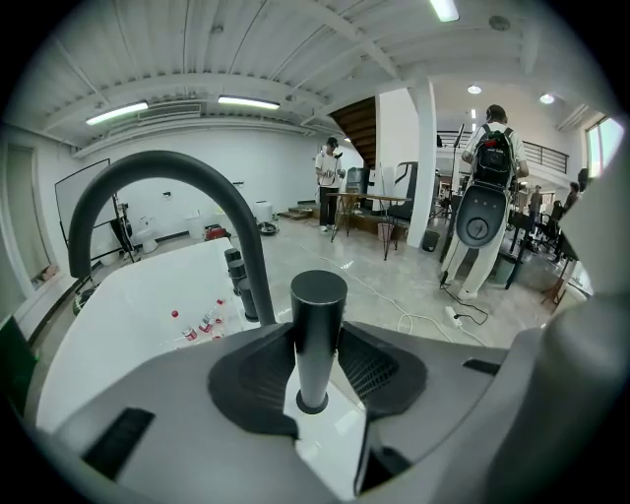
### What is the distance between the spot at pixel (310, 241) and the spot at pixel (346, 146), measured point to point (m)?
They're about 4.3m apart.

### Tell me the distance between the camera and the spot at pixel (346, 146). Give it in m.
I'd say 4.5m.

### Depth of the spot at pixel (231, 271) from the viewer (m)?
Roughly 0.3m.

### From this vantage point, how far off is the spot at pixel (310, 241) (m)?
Depth: 2.4m.

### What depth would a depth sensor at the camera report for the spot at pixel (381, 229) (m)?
Maybe 2.4m.

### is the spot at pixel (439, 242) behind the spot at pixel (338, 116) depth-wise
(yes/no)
no

